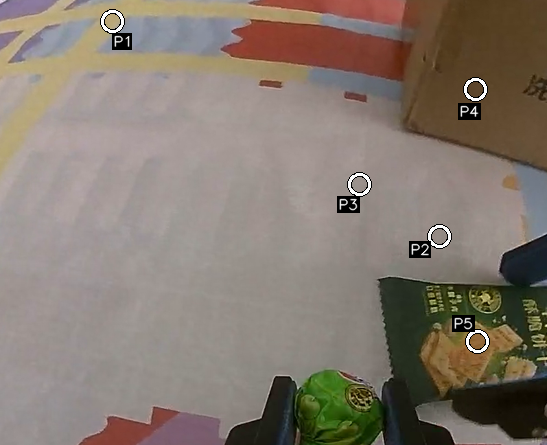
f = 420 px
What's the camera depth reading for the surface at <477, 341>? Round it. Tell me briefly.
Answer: 15 cm or so.
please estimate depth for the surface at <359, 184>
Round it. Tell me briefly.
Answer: Maybe 20 cm.
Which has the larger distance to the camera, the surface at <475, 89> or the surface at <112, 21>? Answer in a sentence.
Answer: My answer is the surface at <112, 21>.
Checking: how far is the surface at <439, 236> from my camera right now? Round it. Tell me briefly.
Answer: Roughly 18 cm.
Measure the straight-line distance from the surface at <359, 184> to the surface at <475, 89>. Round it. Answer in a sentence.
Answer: The distance is about 8 cm.
